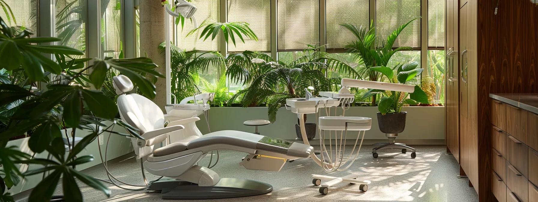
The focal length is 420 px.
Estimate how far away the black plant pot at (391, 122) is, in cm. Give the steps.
Edges: (377, 122), (405, 122)
Physical span ≈ 33.7 cm
Span in the image = 405 − 377 = 28 px
Distance from the camera = focal length × physical span / span in the image = 420 × 33.7 / 28 = 505.5 cm
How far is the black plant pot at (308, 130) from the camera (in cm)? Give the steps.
Edges: (295, 131), (316, 131)
Physical span ≈ 26.3 cm
Span in the image = 316 − 295 = 21 px
Distance from the camera = focal length × physical span / span in the image = 420 × 26.3 / 21 = 526.0 cm
